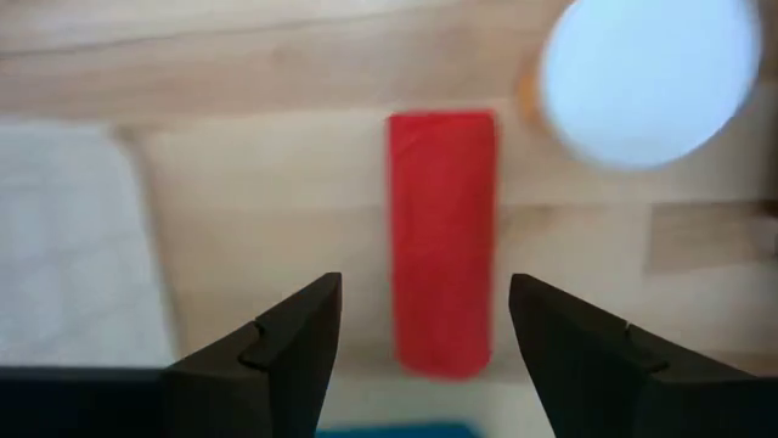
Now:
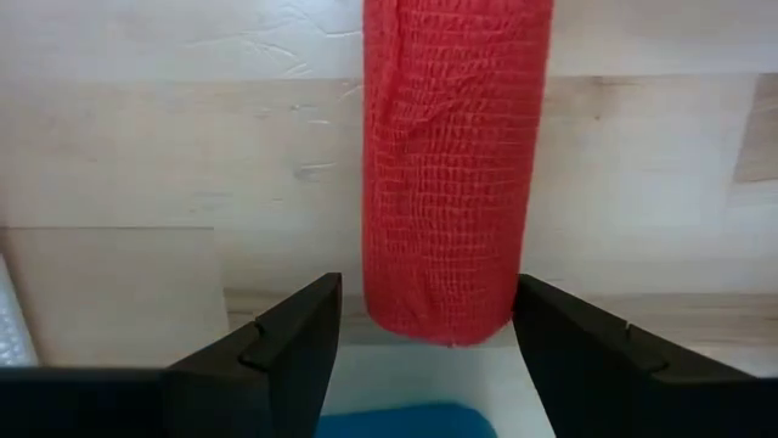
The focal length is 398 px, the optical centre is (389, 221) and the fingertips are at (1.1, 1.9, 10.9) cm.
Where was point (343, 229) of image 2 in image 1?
[379, 301]
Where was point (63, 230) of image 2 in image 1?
[208, 295]
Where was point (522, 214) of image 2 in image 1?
[487, 289]
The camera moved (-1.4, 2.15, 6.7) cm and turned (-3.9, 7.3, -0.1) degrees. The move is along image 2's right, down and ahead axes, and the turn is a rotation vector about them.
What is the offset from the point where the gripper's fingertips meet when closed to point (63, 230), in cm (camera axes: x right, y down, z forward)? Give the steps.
Match in image 1: (208, 295)
Lens distortion: small
With the camera's turn undone = (208, 295) rotated by (3.9, -7.3, 0.1) degrees = (145, 271)
Disparity in x = 145 - 63 = 82 px
Pixels from centre = 145 - 389 = -244 px
Depth = (focal length × move right - pixels from centre × move ahead) / disparity = (398 × (-1.4) - (-244) × 6.7) / 82 = (-557.2 - (-1634.8)) / 82 = 1077.6 / 82 = 13.1 cm
Right of the camera ≈ -10.9 cm
Down from the camera ≈ 0.3 cm
From the fingertips = (right, down, depth) - fingertips = (-10.9, 0.3, 13.1) - (1.1, 1.9, 10.9) = (-12.0, -1.6, 2.2) cm
If I closed now, would that point be between the fingertips? no
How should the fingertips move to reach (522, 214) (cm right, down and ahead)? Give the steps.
Match in image 1: (487, 289)
Lens distortion: small
With the camera's turn undone = (487, 289) rotated by (3.9, -7.3, 0.1) degrees = (434, 260)
Disparity in x = 434 - 522 = -88 px
Pixels from centre = 434 - 389 = 45 px
Depth = (focal length × move right - pixels from centre × move ahead) / disparity = (398 × (-1.4) - 45 × 6.7) / (-88) = (-557.2 - 301.5) / (-88) = -858.7 / (-88) = 9.8 cm
Right of the camera = (x - centre x) × depth / focal length = (522 - 389) × 9.8 / 398 = 3.3 cm
Down from the camera = (y - centre y) × depth / focal length = (214 - 221) × 9.8 / 398 = -0.2 cm
From the fingertips = (right, down, depth) - fingertips = (3.3, -0.2, 9.8) - (1.1, 1.9, 10.9) = (2.2, -2.1, -1.1) cm
If I closed now, would that point be between the fingertips? no
